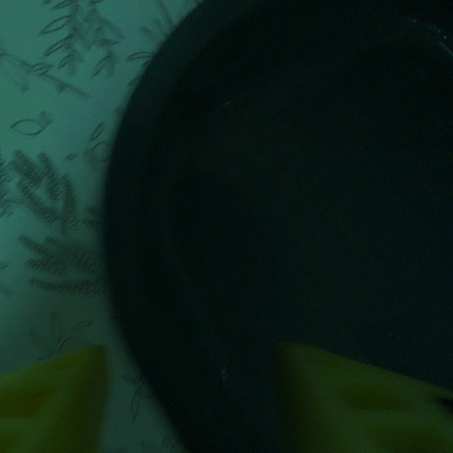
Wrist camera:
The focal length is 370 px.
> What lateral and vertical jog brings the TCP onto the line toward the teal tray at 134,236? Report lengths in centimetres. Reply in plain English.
1.9 cm left and 1.6 cm up, roughly.
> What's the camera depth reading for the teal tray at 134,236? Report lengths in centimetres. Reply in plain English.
I'd say 12.2 cm.
